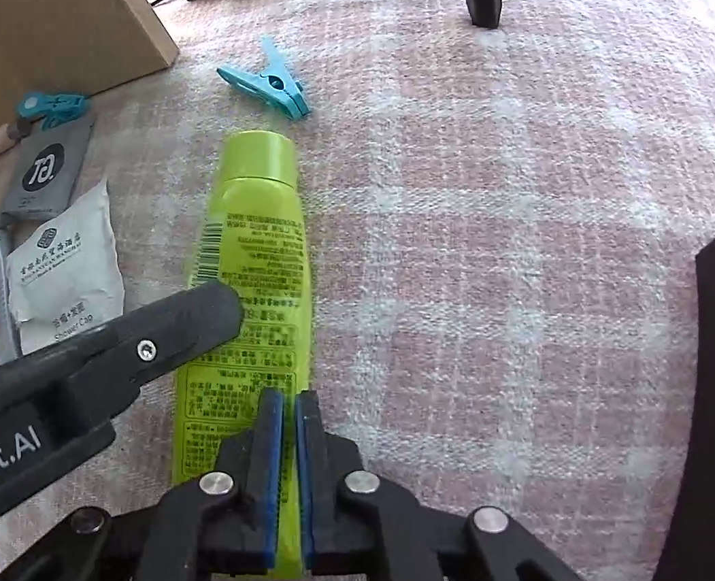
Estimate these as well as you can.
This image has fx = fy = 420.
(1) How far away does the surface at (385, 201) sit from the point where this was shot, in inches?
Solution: 5.7
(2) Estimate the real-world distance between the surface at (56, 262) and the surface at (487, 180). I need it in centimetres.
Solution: 18.8
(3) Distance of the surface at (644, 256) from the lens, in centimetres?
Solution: 11.8
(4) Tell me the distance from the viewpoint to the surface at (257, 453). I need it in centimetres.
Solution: 8.7
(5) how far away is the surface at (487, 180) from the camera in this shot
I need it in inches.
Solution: 5.4
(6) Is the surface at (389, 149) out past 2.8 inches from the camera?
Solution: Yes.
